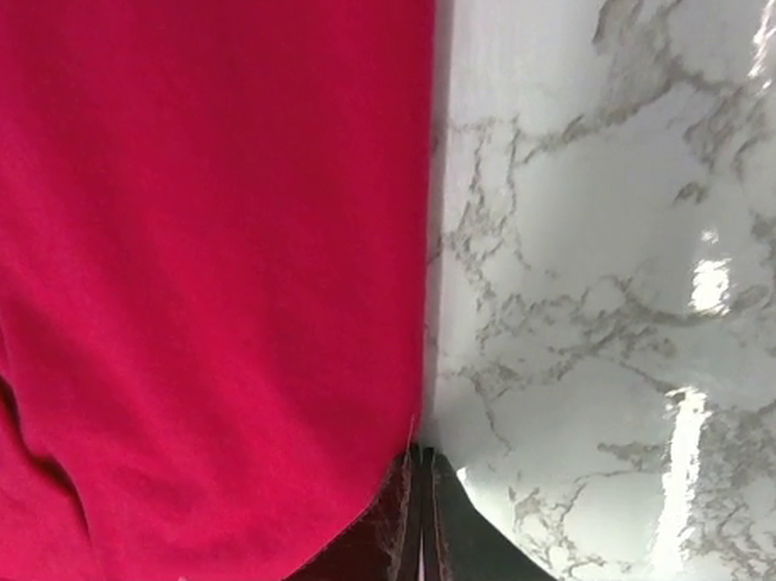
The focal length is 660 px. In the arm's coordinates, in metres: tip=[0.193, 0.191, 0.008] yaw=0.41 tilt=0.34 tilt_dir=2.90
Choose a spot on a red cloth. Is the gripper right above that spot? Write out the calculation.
Red cloth: at (161, 179)
Going straight down, the gripper lands at: (422, 466)
Gap right in the image ≈ -0.046 m
Gap up in the image ≈ 0.064 m
Image right, in the arm's axes = (cos(yaw), sin(yaw)) = (cos(0.41), sin(0.41)) = (0.917, 0.399)
Image up, in the arm's axes = (-sin(yaw), cos(yaw)) = (-0.399, 0.917)
Move = gap right × image right + gap up × image up = -0.046 × (0.917, 0.399) + 0.064 × (-0.399, 0.917) = (-0.068, 0.040) m
New position = tip + move = (0.193, 0.191) + (-0.068, 0.040) = (0.125, 0.231) m
Length of the move = √((-0.068)² + 0.040²) = 0.079 m
Lined up (within 0.02 m)? 0.079 ≥ 0.02, so no
